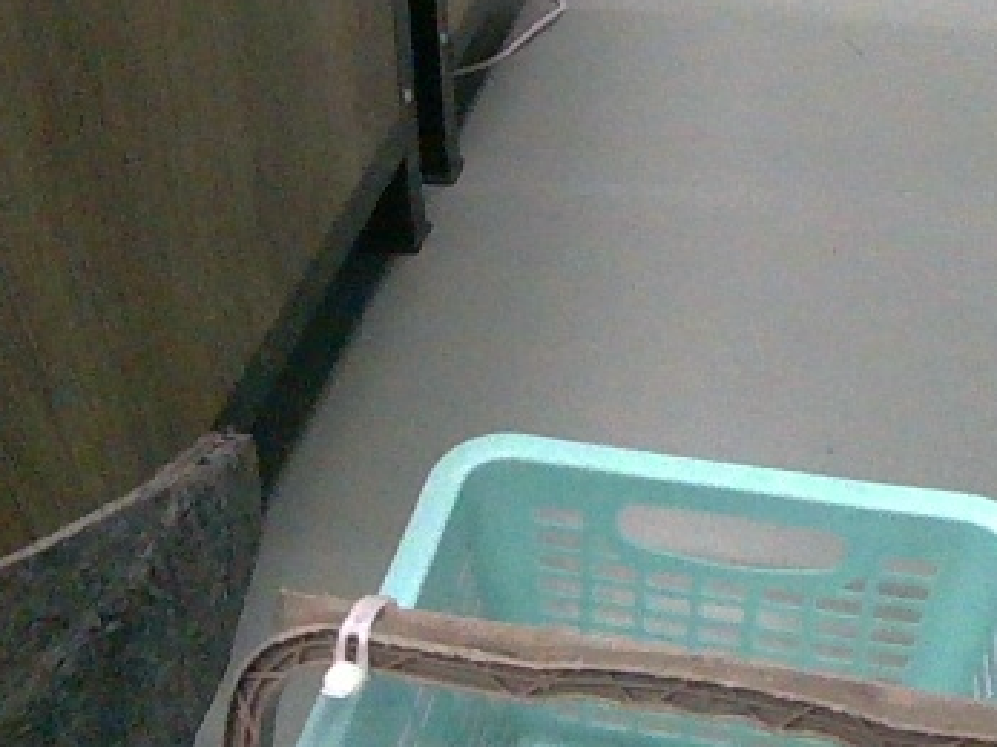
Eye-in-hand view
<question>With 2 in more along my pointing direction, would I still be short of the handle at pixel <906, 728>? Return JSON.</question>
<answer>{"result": true}</answer>
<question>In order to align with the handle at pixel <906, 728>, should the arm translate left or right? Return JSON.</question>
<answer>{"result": "right"}</answer>
